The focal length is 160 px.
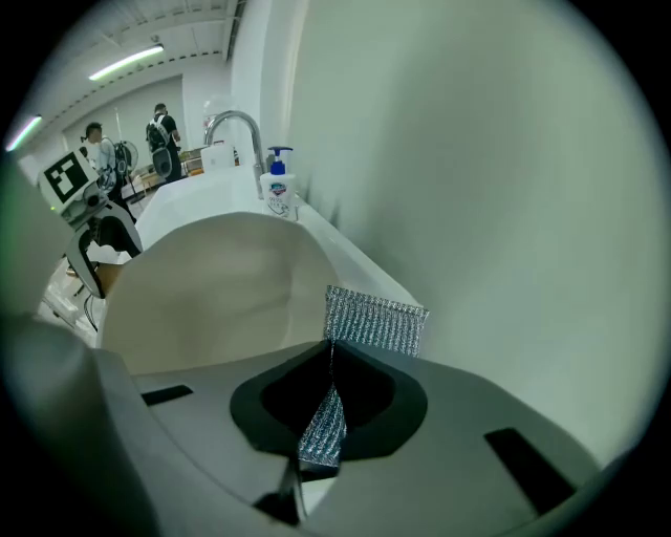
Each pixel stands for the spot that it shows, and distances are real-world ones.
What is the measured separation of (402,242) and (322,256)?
206 mm

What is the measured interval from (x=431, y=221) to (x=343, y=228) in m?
0.27

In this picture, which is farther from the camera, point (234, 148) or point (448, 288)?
point (234, 148)

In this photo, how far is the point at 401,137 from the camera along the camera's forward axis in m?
0.24

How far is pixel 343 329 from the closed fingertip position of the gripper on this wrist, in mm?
18

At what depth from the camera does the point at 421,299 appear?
32.5cm

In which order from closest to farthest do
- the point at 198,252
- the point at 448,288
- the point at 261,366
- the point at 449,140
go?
the point at 261,366
the point at 449,140
the point at 198,252
the point at 448,288

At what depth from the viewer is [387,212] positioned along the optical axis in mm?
334

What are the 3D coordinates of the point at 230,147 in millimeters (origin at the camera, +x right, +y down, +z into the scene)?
(-1057, -1178, 1191)

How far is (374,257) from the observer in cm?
40.8

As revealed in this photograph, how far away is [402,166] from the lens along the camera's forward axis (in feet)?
0.87

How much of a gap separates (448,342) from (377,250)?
0.28 meters

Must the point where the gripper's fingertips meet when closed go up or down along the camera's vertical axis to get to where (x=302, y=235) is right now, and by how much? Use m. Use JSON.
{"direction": "up", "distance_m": 0.098}

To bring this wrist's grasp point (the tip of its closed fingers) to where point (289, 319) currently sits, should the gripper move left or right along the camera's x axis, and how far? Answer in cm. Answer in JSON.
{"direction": "left", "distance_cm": 6.0}

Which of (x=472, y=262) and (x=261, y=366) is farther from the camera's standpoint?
(x=472, y=262)

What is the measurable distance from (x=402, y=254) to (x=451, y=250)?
110 millimetres

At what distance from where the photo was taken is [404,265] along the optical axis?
0.34 m

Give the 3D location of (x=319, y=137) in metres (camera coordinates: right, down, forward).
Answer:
(-0.052, -0.402, 0.421)

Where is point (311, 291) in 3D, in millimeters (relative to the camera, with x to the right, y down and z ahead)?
(-33, 37, 216)

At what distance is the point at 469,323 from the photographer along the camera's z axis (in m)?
0.24

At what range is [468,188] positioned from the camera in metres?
0.19

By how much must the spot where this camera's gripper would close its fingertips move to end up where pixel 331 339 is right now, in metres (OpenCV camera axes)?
(0.004, 0.005, 0.010)

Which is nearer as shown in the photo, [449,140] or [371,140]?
[449,140]

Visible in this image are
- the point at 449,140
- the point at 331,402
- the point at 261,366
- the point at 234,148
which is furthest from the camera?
the point at 234,148

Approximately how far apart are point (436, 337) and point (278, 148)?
0.53 metres

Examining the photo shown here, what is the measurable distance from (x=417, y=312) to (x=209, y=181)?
0.90 meters

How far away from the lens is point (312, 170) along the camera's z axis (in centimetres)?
50.5
